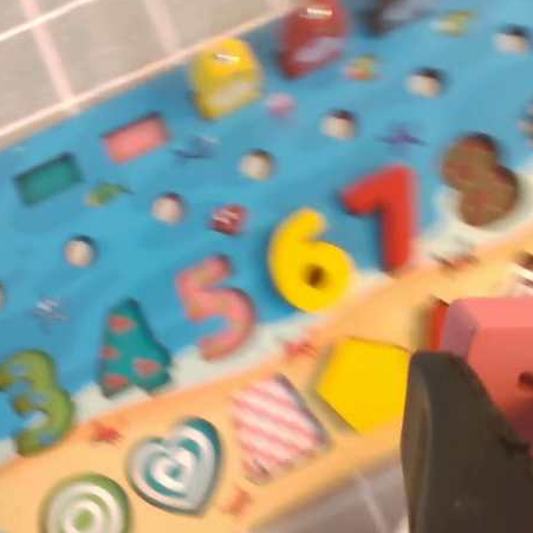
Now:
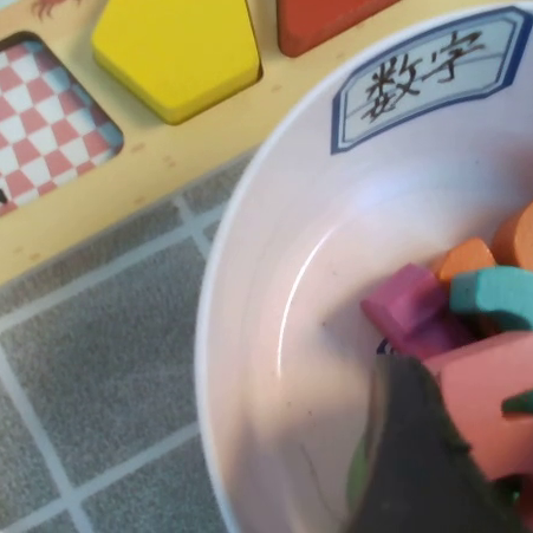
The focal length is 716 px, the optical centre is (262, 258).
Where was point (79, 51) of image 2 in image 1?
[309, 387]
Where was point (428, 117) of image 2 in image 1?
hidden
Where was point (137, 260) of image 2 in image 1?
[334, 513]
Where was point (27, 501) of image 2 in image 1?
out of view
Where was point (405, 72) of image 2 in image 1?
hidden
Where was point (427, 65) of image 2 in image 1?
hidden
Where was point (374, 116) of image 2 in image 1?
hidden
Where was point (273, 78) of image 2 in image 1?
hidden
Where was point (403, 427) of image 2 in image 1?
on the gripper
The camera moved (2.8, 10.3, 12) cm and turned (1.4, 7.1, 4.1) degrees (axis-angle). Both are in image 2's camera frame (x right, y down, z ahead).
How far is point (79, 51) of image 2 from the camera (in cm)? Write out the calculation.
Match in image 1: (309, 387)
Lens distortion: small
Without the rotation = (309, 387) rotated by (-1.4, -7.1, -4.1) degrees = (230, 404)
Parallax in y = 404 - 51 = 353 px
Pixels from centre = 404 - 258 = 146 px
Depth = (focal length * move down - pixels from centre * move ahead) / parallax = (716 * 10.3 - 146 * 12) / 353 = (7374.8 - 1752) / 353 = 5622.8 / 353 = 15.9 cm
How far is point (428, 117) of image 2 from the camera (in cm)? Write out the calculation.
Match in image 1: hidden, so can't triangulate
Depth ≈ 14.3 cm
